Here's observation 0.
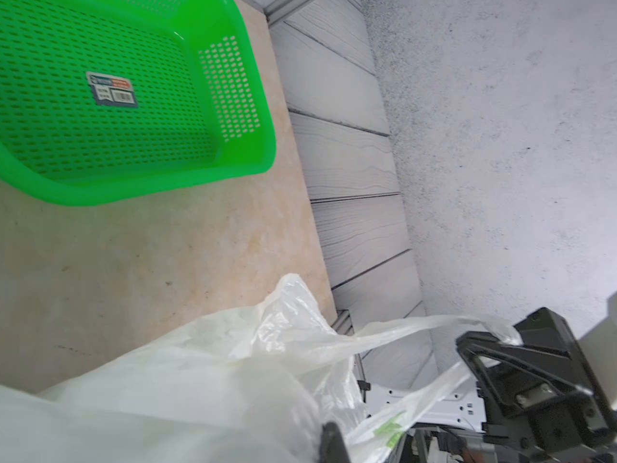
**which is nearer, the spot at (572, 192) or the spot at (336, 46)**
the spot at (572, 192)

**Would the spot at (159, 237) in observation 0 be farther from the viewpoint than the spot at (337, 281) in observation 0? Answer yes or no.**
no

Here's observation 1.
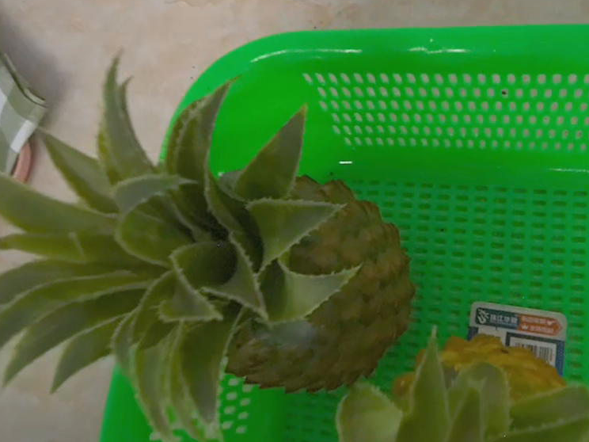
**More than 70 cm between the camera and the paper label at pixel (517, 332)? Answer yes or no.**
no

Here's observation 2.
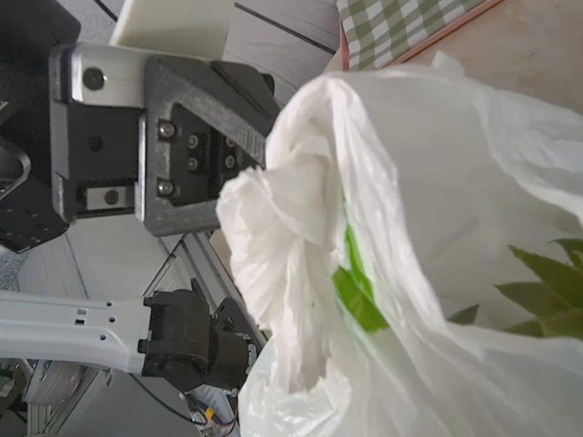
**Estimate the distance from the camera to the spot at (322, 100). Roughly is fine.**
about 11 cm

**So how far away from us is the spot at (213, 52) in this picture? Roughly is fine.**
about 20 cm

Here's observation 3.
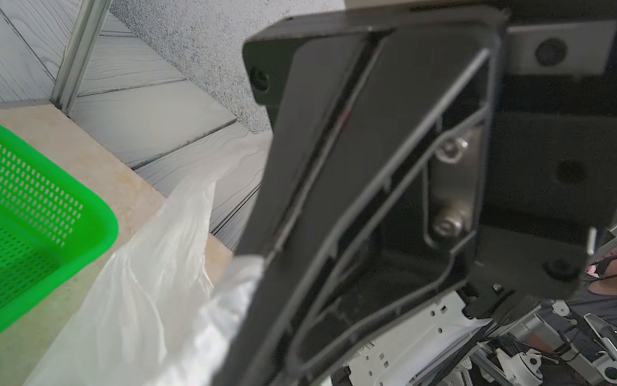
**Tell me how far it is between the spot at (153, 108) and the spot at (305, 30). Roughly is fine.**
about 74 cm

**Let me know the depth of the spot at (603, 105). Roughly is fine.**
about 8 cm

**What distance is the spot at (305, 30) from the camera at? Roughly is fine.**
about 10 cm

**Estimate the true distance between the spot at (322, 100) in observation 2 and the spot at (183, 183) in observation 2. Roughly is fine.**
about 8 cm

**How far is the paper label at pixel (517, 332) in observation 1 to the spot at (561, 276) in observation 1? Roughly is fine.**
about 4 cm

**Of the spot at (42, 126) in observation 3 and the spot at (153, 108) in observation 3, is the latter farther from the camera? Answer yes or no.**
yes

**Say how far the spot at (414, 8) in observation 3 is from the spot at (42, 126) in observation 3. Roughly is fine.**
about 77 cm

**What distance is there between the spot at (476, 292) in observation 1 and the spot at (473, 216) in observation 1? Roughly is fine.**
about 4 cm

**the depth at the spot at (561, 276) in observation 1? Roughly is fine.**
about 28 cm

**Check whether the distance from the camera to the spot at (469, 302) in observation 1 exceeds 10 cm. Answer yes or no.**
yes

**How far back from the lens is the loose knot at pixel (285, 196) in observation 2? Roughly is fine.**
about 11 cm

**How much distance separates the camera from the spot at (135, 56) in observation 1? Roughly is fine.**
about 45 cm

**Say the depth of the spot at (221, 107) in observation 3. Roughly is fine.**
about 75 cm

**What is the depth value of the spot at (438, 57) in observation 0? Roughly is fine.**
about 70 cm

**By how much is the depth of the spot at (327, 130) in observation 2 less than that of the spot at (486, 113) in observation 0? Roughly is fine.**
57 cm

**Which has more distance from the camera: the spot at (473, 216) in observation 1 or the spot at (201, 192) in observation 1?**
the spot at (473, 216) in observation 1

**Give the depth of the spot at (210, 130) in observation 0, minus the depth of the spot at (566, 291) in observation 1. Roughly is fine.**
25 cm

